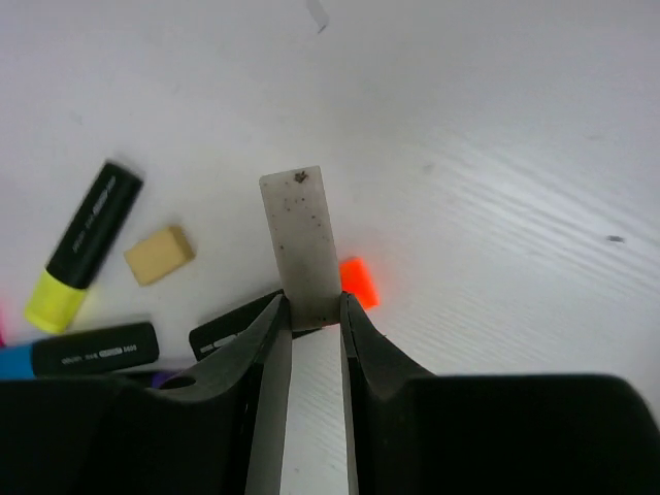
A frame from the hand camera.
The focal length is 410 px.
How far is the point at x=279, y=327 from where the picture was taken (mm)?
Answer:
118 mm
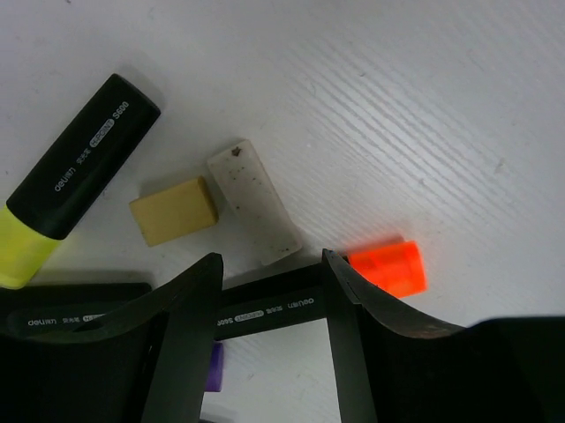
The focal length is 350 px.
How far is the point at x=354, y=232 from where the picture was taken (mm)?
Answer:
169 mm
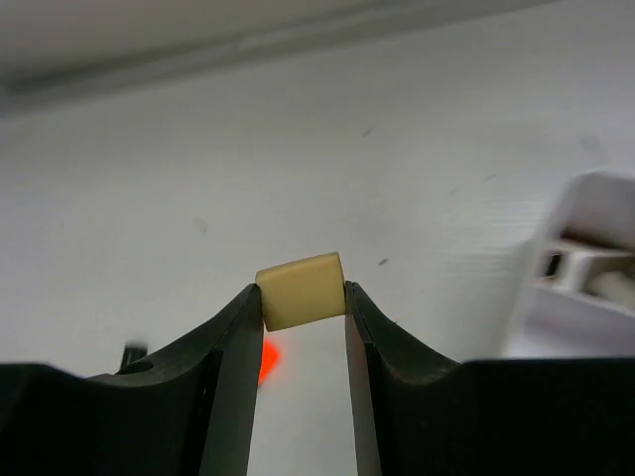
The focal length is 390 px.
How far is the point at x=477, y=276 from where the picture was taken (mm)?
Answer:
286 mm
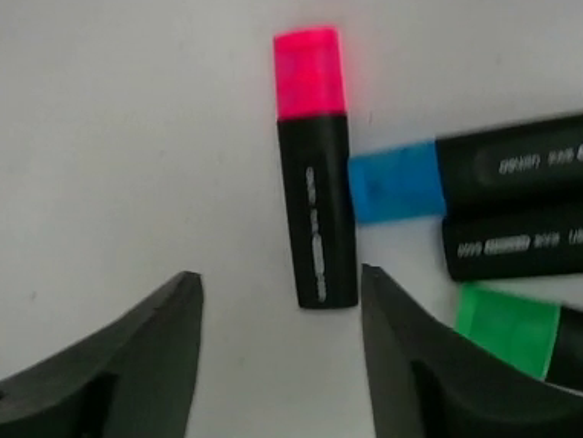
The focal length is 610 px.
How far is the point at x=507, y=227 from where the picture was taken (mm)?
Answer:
198 mm
